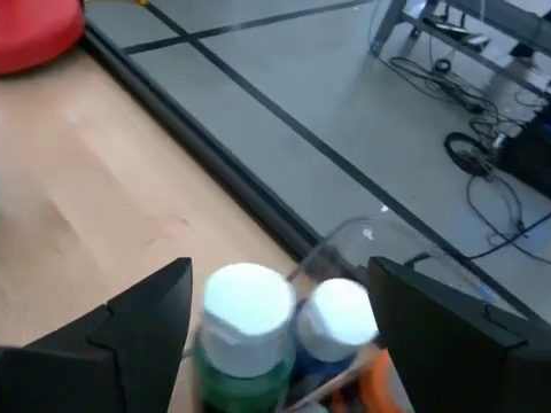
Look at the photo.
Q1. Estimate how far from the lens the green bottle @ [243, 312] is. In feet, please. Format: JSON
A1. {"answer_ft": 0.4}

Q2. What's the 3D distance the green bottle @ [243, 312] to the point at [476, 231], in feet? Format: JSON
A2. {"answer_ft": 5.9}

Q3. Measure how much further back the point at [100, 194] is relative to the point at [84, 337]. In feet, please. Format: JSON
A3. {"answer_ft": 0.7}

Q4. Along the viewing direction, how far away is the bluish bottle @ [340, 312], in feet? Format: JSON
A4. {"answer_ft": 0.5}

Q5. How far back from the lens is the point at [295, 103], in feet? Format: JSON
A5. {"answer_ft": 6.2}

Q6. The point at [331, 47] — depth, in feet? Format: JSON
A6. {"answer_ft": 7.8}

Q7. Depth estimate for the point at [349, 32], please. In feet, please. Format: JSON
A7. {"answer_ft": 8.5}

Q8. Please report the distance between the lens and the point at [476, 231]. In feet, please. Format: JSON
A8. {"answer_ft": 5.5}

